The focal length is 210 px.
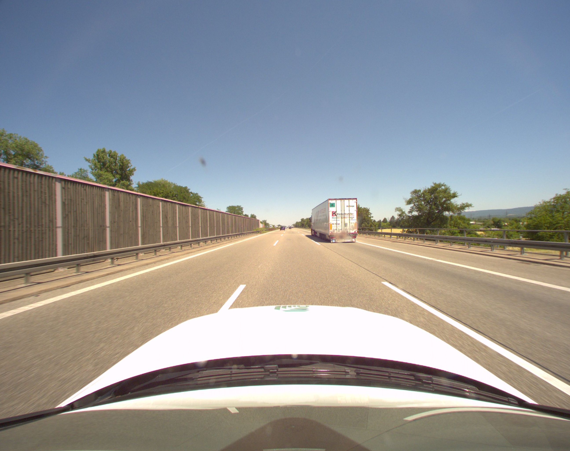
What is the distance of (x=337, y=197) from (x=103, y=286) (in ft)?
51.9

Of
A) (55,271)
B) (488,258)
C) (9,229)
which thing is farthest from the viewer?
(488,258)

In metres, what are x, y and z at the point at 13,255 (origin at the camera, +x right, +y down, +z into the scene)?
(-8.09, 0.89, 6.27)

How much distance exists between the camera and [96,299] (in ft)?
15.2

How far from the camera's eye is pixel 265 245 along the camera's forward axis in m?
17.3

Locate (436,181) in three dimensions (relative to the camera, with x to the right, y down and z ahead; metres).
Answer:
(37.42, -10.62, 54.24)

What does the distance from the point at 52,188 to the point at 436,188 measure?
64025 millimetres

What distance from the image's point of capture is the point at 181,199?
56591 millimetres

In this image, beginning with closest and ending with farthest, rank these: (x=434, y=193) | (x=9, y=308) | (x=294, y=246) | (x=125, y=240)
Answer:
(x=9, y=308) → (x=125, y=240) → (x=294, y=246) → (x=434, y=193)

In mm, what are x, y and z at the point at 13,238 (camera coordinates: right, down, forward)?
(-8135, 416, 6309)

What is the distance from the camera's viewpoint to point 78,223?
8224 millimetres

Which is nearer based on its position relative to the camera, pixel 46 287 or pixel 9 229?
pixel 46 287

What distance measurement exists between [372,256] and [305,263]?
3751 mm

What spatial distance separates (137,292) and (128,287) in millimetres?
751

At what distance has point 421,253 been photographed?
36.7 ft

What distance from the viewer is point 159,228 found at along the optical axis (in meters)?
13.5

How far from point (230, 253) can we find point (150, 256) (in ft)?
13.2

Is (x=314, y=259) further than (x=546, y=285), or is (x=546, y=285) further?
(x=314, y=259)

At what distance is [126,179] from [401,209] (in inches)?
3333

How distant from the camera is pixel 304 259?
9.78 meters

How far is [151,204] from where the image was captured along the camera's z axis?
41.6 ft

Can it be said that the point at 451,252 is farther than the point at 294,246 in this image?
No

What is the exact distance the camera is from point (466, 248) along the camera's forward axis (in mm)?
11837
